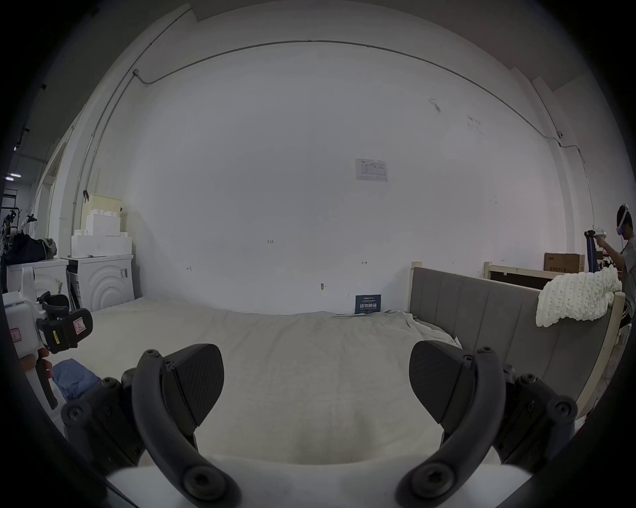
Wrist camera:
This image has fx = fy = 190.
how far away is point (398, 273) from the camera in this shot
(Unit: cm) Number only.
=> 122.4
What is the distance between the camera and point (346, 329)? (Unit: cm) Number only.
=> 91.6
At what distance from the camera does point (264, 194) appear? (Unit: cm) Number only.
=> 118.7
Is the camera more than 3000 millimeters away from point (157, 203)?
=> no
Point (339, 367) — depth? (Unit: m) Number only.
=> 0.576
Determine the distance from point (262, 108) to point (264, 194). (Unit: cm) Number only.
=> 75.7
